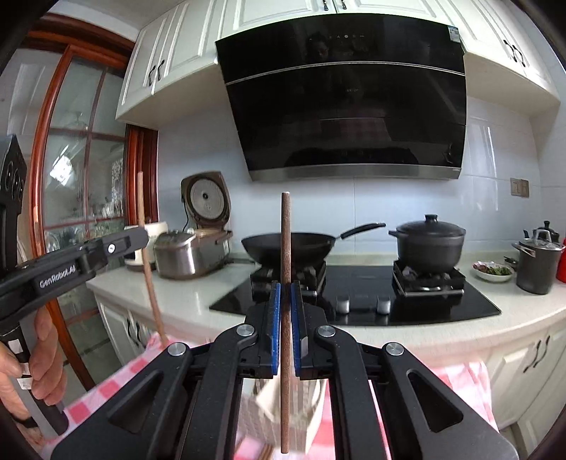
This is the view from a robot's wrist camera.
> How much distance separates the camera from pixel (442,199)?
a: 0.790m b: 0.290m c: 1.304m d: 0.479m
a
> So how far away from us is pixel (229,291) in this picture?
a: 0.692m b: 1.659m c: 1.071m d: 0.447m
a
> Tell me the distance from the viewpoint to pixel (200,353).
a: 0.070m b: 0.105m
a
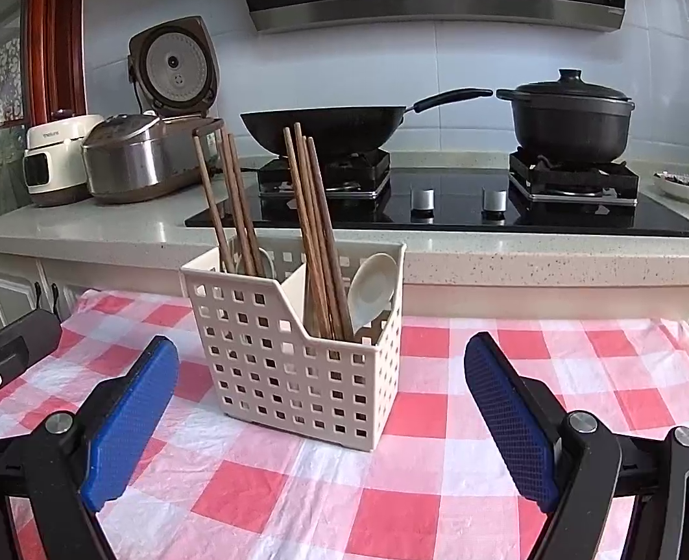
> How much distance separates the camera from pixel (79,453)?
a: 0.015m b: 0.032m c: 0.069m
c
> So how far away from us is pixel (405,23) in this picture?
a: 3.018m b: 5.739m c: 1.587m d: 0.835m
d
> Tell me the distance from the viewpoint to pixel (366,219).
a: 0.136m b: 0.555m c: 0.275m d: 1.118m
b
